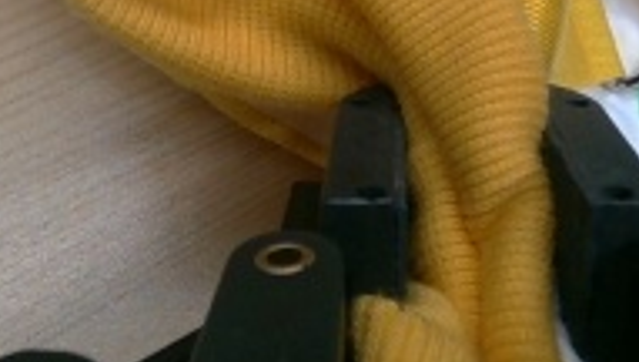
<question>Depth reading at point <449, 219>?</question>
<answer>0.090 metres</answer>
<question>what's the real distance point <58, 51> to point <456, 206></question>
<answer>0.087 metres</answer>
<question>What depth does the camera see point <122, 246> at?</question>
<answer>0.127 metres</answer>
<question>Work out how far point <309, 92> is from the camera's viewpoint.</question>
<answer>0.099 metres</answer>
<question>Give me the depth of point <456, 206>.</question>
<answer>0.090 metres</answer>
